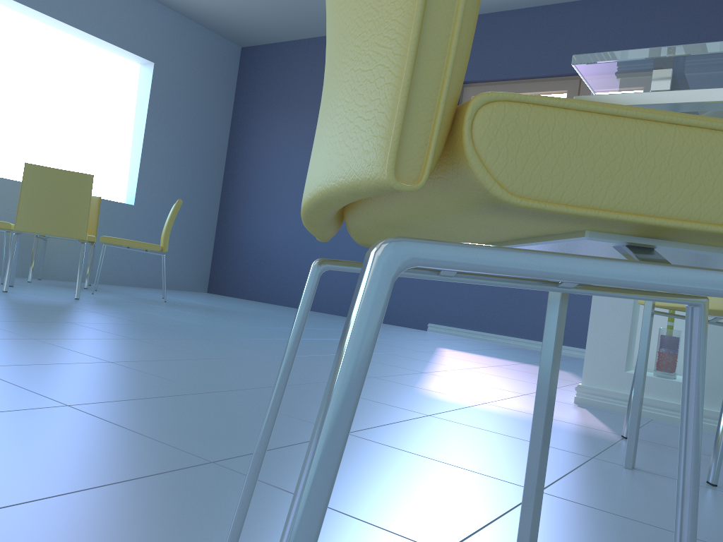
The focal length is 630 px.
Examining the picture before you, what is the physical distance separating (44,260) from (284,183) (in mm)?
2124

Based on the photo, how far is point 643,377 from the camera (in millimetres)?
1257

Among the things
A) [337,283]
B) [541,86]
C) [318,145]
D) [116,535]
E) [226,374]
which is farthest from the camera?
[337,283]

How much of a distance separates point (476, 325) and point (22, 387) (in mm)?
3731

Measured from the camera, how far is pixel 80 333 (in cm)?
214

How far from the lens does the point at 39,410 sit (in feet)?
3.62

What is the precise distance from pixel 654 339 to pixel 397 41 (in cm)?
235

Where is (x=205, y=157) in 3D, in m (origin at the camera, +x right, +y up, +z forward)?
(-1.52, 1.11, 6.08)

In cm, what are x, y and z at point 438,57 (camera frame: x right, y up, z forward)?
(3, 7, 21)

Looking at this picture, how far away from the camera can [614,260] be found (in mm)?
219

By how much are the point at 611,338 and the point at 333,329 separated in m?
1.98

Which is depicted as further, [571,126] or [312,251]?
[312,251]

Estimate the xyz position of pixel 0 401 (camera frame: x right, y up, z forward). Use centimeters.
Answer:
(-65, -23, 113)

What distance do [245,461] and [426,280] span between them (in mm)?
4013

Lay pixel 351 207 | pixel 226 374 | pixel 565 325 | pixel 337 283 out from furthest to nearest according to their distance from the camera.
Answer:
pixel 337 283 > pixel 565 325 > pixel 226 374 > pixel 351 207

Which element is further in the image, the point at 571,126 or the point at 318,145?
the point at 318,145

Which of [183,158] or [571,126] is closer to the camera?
[571,126]

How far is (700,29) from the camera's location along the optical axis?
157 inches

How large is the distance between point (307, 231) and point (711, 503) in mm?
4732

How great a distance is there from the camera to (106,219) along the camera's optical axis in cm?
527

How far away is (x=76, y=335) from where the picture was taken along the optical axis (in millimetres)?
2080

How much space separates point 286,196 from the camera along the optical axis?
5.80m

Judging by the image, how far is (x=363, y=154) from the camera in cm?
23
